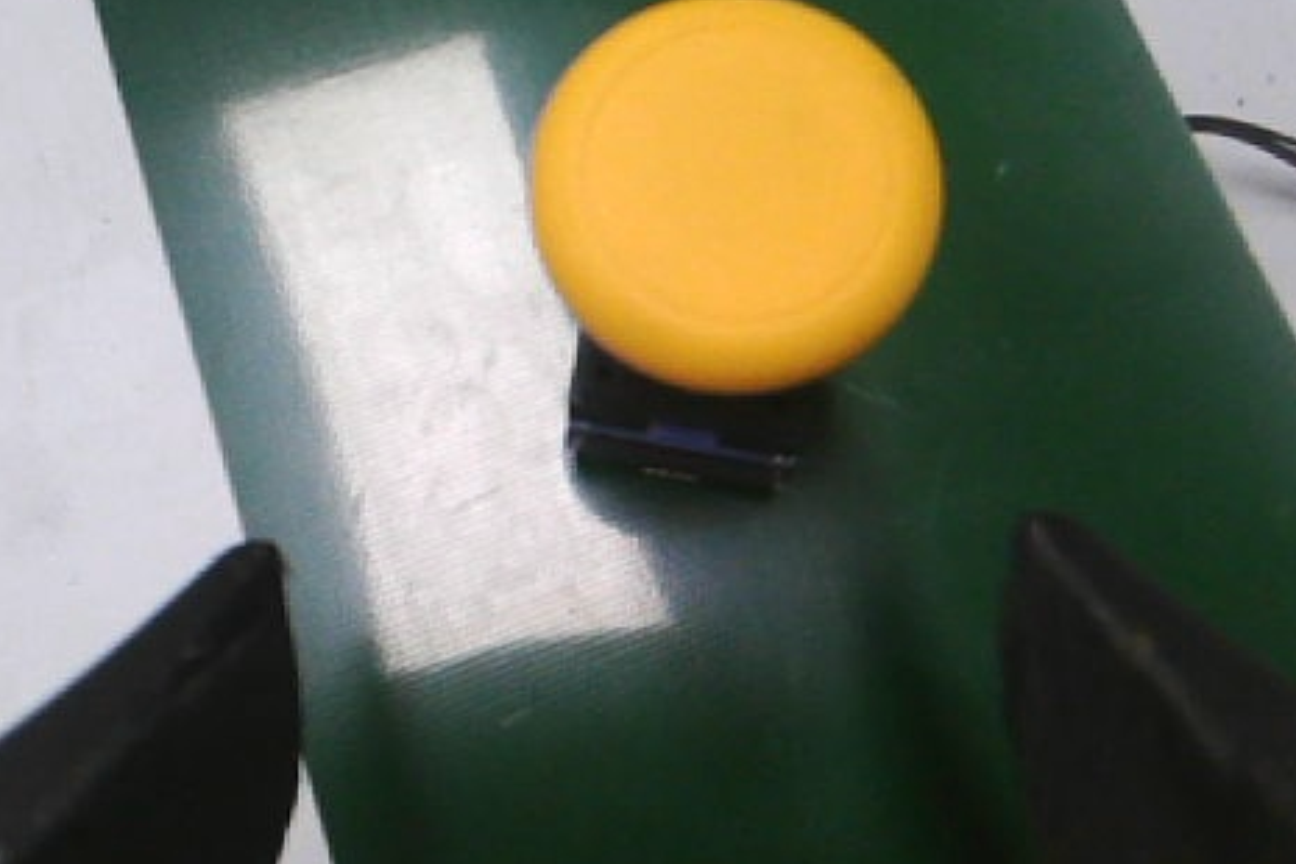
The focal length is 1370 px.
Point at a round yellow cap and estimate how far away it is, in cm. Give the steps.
Location: (737, 154)
Edge pixels: (533, 192), (943, 192)
Apparent span = 943 − 533 = 410 px
Physical span ≈ 3.8 cm
Depth = focal length × physical span / apparent span = 1370 × 3.8 / 410 = 12.7 cm
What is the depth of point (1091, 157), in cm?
20.4
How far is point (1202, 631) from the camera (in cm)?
9.5
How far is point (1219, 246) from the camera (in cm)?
20.0
